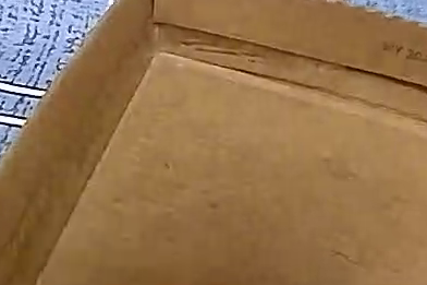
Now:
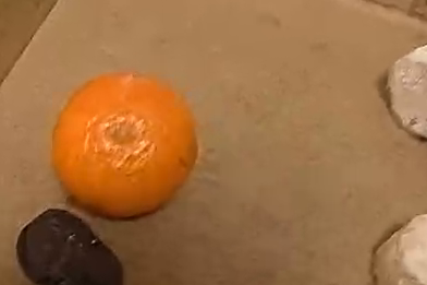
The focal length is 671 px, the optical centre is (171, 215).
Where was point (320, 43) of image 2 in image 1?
[398, 195]
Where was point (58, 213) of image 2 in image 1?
out of view
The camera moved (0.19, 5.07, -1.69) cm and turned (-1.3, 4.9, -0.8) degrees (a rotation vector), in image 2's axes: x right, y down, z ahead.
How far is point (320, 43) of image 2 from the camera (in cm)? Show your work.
Same point in image 1: (398, 195)
Lens distortion: too large to triangulate
Depth ≈ 22.9 cm
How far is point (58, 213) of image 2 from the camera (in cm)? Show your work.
Same point in image 1: out of view, so can't triangulate
Depth ≈ 15.7 cm
